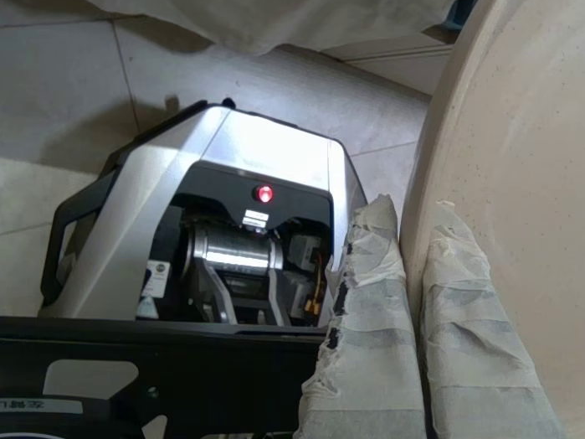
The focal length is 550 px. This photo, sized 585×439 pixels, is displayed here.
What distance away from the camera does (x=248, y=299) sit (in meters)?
0.93

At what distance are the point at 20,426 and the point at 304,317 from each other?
0.83 m

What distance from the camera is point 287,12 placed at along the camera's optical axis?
30.52 inches

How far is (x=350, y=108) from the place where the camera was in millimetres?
1230

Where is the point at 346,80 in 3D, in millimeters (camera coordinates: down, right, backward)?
(-306, 124, -1213)

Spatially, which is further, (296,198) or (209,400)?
(296,198)

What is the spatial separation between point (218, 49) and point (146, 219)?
0.41m

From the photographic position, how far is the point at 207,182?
0.89 m

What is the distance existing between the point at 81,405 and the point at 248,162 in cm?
68.9

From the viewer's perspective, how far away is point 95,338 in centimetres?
23.0

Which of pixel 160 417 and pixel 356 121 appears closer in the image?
pixel 160 417

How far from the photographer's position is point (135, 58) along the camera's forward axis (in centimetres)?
104.9

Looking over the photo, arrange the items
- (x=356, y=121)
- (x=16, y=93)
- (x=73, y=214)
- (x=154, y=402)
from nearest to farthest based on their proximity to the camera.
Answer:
1. (x=154, y=402)
2. (x=73, y=214)
3. (x=16, y=93)
4. (x=356, y=121)

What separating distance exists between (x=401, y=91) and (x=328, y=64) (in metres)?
0.20

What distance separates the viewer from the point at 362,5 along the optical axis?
2.431 ft

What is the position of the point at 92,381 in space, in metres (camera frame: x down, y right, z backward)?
(0.072, -0.088, -0.247)

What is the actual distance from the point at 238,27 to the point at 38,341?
27.42 inches

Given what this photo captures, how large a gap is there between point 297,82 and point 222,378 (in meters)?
0.99

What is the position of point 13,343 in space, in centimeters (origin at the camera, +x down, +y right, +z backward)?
(4.9, -10.9, -22.4)

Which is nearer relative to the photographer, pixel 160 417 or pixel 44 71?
pixel 160 417

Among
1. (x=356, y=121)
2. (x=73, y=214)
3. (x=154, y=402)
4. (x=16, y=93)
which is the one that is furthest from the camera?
(x=356, y=121)

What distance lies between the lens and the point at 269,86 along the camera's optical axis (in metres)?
1.15

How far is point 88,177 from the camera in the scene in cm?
105.9
